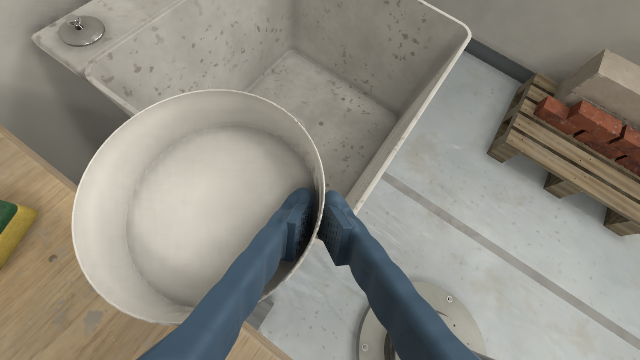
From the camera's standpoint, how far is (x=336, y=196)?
160mm

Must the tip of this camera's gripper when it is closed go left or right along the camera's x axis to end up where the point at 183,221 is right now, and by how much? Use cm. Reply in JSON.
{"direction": "left", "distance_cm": 8.6}

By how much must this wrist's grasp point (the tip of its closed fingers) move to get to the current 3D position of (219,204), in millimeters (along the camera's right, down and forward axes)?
(-64, -4, -1)

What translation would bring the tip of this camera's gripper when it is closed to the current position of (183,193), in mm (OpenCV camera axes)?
(-90, -11, 1)

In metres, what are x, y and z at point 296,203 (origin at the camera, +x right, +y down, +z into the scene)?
(-0.014, 0.014, 0.152)

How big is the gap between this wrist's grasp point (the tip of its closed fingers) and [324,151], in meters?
0.588

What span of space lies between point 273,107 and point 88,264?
0.127 metres

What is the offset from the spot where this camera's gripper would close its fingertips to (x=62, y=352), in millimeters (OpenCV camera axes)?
(-247, 147, 77)

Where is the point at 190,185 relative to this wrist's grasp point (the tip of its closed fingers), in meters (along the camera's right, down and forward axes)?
(-0.086, -0.016, 0.004)

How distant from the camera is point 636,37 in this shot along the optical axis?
1265mm

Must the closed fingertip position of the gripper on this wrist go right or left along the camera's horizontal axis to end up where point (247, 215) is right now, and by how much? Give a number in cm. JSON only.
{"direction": "left", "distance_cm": 4.5}

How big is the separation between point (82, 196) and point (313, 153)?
0.127 meters

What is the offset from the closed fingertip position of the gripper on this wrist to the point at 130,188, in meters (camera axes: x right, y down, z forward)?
(-0.122, -0.014, -0.004)

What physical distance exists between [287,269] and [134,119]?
0.425ft

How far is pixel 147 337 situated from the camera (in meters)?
0.264

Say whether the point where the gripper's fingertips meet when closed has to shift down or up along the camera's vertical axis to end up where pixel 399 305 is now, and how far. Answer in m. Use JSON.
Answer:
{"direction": "down", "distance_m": 0.027}

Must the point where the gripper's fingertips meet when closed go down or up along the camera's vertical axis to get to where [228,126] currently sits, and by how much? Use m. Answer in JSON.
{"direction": "up", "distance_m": 0.060}

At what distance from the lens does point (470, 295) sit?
119.1cm

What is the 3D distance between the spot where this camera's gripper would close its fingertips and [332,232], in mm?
33

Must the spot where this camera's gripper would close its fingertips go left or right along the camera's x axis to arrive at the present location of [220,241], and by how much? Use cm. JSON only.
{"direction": "left", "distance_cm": 6.0}
